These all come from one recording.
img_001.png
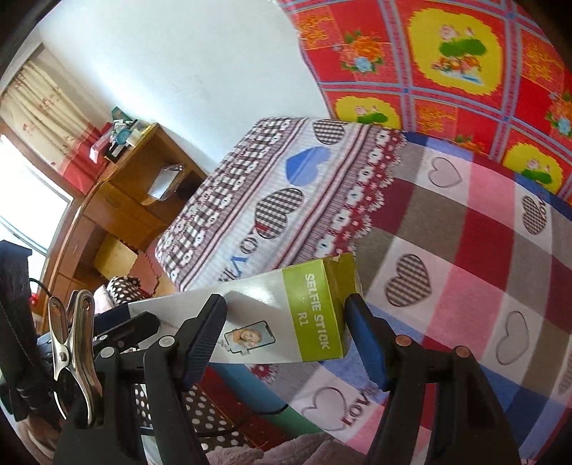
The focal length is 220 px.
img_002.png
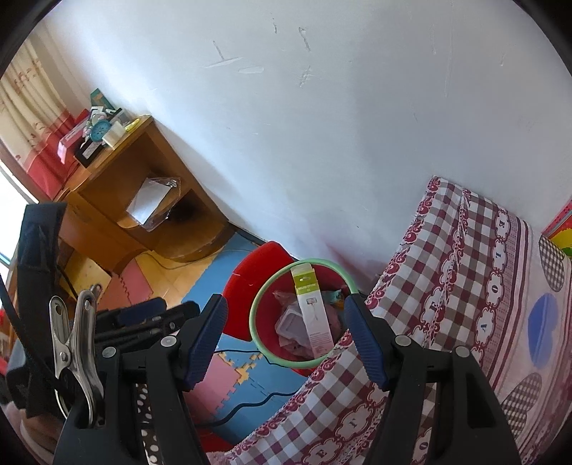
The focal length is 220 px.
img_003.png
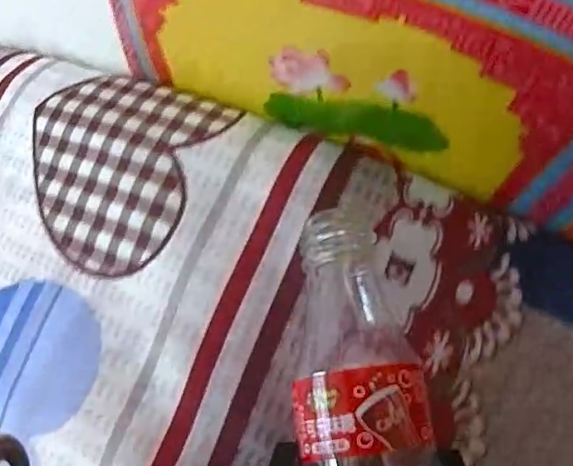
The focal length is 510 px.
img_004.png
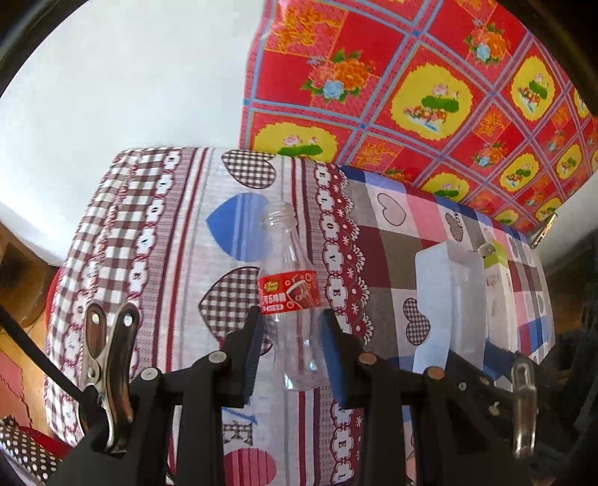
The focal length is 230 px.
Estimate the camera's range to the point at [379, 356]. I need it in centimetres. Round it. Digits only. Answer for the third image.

11

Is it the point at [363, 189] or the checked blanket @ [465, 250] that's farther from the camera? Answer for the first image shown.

point at [363, 189]

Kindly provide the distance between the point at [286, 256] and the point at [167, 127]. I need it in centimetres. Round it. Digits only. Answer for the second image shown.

57

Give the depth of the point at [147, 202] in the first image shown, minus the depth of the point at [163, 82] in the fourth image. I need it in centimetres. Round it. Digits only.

110

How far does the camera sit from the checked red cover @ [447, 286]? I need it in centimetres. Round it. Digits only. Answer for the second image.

16

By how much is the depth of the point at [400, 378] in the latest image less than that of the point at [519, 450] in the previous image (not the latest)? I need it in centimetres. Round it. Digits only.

5

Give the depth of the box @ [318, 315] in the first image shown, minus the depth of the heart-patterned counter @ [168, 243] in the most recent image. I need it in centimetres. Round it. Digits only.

-11

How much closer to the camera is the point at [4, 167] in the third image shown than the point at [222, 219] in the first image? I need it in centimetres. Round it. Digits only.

19

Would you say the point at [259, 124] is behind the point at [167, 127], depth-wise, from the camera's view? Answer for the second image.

No.

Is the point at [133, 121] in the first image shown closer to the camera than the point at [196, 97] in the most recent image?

No.

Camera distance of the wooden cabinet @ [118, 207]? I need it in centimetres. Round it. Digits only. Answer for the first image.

140

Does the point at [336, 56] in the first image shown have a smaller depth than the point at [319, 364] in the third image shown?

No.

